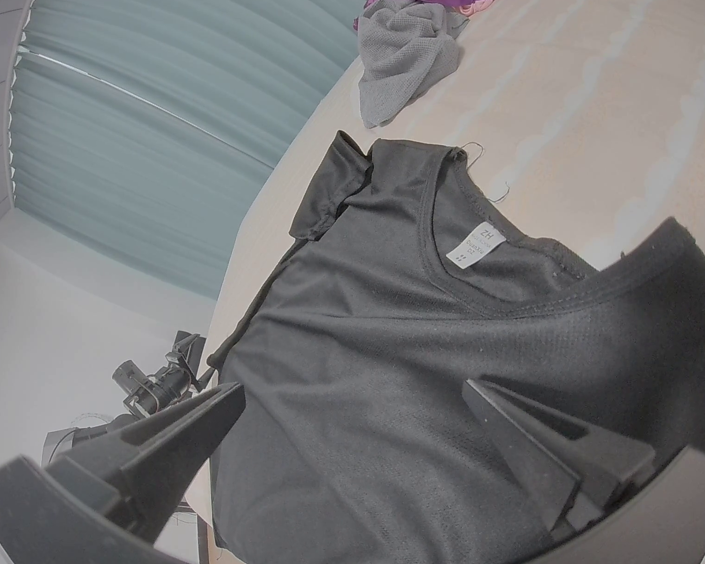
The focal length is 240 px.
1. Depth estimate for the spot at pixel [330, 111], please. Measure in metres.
About 0.651 m
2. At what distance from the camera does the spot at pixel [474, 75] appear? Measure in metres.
About 0.180 m
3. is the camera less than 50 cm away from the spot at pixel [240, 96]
No
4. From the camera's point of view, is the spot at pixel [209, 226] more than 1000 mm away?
Yes
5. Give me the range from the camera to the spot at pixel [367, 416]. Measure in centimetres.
About 14.9 cm
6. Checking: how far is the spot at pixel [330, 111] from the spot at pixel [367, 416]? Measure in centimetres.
About 80.7 cm
